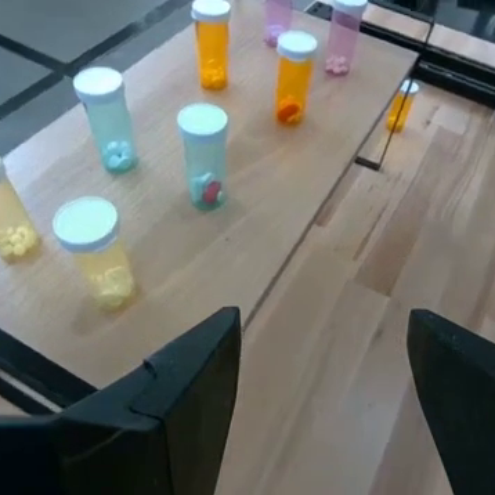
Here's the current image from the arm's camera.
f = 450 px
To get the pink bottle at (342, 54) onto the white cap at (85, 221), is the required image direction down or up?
Down.
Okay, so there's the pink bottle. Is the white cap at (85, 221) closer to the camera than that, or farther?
Closer.
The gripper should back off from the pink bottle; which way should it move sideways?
Left.
